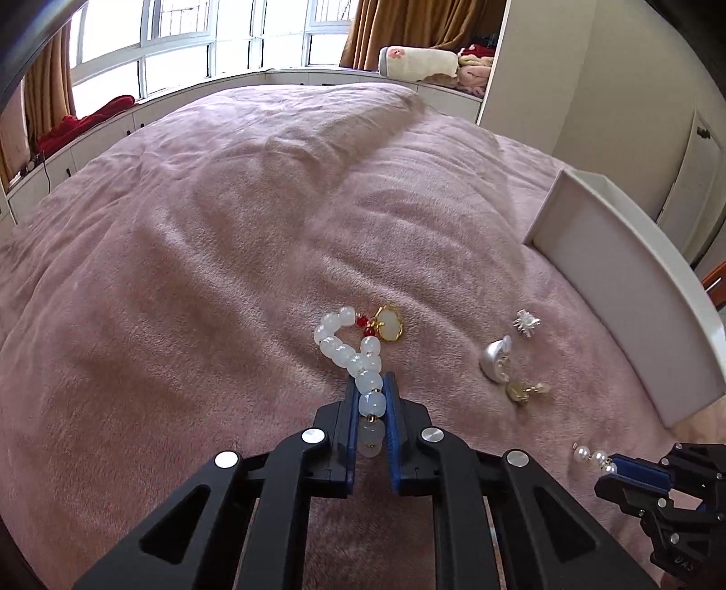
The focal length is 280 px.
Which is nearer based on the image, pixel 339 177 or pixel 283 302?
pixel 283 302

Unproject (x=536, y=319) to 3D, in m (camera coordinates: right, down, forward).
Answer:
(0.122, 0.004, 0.172)

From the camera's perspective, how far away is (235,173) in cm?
19.4

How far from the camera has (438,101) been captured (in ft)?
3.900

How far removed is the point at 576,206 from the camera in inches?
7.59

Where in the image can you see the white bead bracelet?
(338, 346)

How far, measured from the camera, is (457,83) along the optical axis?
3.625ft

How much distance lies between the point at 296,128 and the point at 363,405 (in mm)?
302

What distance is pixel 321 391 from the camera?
0.410ft

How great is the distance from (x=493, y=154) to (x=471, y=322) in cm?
44.2

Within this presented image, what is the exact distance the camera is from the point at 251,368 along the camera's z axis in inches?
4.91

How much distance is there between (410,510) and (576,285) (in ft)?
0.874

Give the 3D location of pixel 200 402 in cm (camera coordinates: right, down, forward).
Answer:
(-7.6, 4.1, 10.8)

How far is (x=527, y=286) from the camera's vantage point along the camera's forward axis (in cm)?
20.7

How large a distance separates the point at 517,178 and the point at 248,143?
40.5 cm

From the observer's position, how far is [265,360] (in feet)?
0.421

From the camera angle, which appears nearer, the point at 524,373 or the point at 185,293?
the point at 185,293

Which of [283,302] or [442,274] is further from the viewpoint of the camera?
[442,274]
